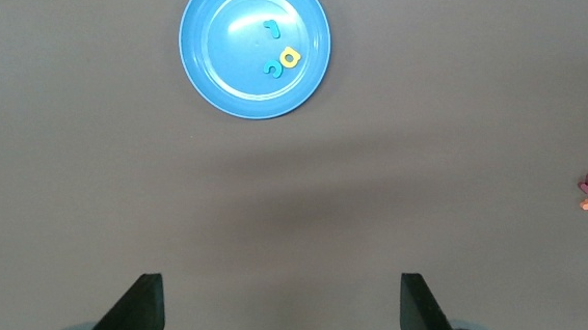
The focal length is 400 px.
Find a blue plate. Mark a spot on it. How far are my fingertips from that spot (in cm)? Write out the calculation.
Where the fingertips would meet: pixel (283, 282), depth ~ 16.4 cm
Blue plate: pixel (256, 34), depth ~ 53.8 cm
Ahead = object depth - fingertip depth = 53.8 - 16.4 = 37.4 cm
Right of the fingertips ~ -6.0 cm
Down from the fingertips ~ -19.0 cm
Total distance = sqrt(ahead**2 + right**2 + down**2) = sqrt(37.4**2 + (-6.0)**2 + (-19.0)**2) = 42.4 cm
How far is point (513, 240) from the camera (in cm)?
59.5
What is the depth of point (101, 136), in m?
0.573
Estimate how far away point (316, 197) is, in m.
0.586
